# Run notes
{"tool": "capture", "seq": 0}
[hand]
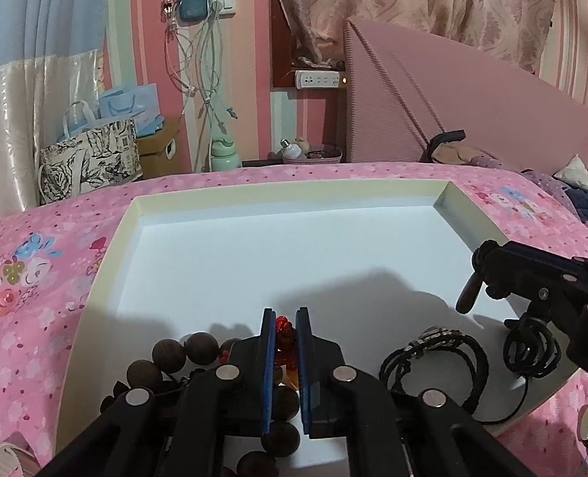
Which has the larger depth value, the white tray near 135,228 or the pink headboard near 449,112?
The pink headboard.
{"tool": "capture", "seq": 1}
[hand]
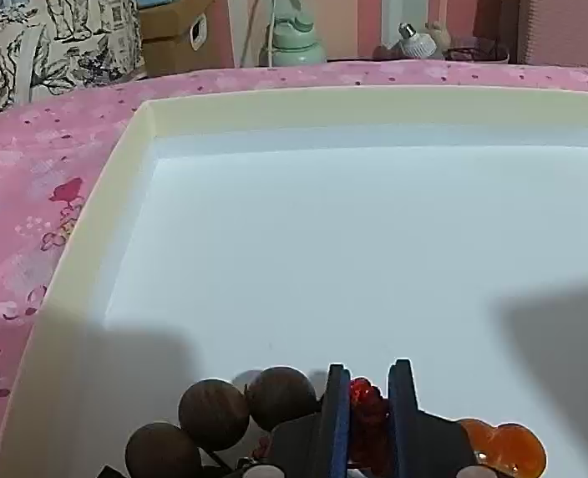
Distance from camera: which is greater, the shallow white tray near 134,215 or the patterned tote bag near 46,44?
The patterned tote bag.
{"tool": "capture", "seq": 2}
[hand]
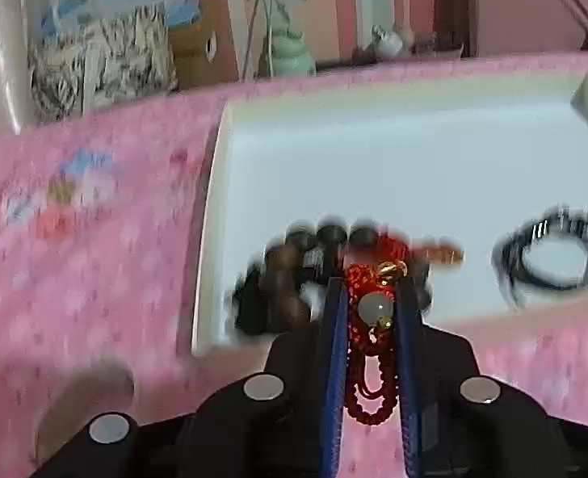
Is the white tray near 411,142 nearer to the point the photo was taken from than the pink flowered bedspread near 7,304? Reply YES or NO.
NO.
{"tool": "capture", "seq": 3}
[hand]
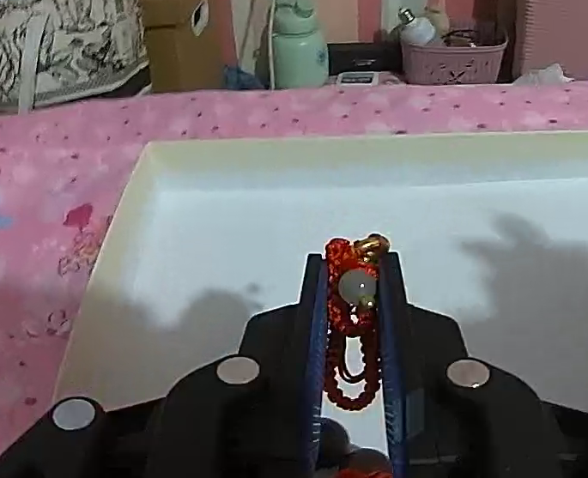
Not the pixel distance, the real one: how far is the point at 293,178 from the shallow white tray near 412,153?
Approximately 2.6 in.
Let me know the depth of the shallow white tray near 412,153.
Approximately 10.8 in.
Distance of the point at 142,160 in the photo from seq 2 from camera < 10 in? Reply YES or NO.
NO.
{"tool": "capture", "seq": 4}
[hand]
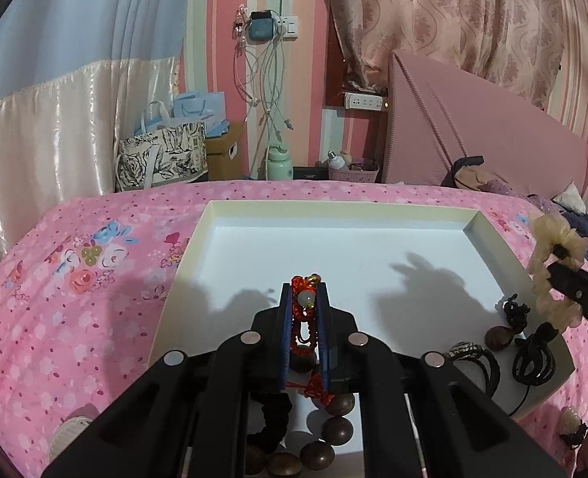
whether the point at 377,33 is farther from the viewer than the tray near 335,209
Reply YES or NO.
YES.
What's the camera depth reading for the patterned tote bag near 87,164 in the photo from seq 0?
Approximately 18.9 in.
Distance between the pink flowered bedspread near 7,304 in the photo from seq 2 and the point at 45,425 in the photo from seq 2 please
Approximately 4.3 in.
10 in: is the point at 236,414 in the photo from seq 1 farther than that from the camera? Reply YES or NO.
NO.
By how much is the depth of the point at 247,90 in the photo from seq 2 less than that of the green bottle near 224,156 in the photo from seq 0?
16.2 in.
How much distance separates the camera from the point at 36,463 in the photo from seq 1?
Approximately 4.9 in.
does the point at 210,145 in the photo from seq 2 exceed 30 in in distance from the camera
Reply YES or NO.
NO.
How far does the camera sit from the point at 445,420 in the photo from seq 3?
Approximately 2.8 in.
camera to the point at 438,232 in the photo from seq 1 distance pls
Approximately 8.1 in.
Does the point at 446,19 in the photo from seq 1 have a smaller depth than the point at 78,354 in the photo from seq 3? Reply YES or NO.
NO.
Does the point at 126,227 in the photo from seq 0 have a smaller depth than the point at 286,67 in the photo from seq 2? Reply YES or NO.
YES.
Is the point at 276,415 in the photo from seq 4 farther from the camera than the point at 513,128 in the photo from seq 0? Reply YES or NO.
NO.
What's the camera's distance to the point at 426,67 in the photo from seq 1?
Approximately 12.3 in.
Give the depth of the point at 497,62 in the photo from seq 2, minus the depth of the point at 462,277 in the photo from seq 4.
10.1 in.
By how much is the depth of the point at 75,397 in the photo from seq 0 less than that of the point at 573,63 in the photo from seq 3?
29.1 in.
